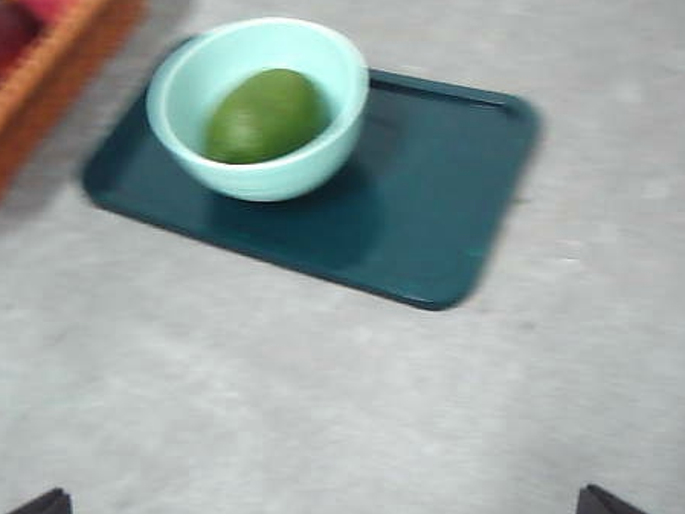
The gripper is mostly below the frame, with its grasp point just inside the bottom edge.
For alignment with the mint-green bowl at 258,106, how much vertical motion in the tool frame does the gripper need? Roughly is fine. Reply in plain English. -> In the end effector's frame, the mint-green bowl at 258,106's up/down displacement from the approach line is 6 cm up.
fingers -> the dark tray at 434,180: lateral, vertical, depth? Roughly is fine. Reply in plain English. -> In the end effector's own frame, reaching the dark tray at 434,180 takes a move of 7 cm right, 1 cm up and 32 cm forward.
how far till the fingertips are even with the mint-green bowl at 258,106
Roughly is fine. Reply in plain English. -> Moving straight along its axis, the tool tip reaches the level of the mint-green bowl at 258,106 after 31 cm.
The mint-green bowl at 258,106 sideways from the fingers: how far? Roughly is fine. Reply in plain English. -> Relative to the jaws, the side-to-side position of the mint-green bowl at 258,106 is 4 cm left.
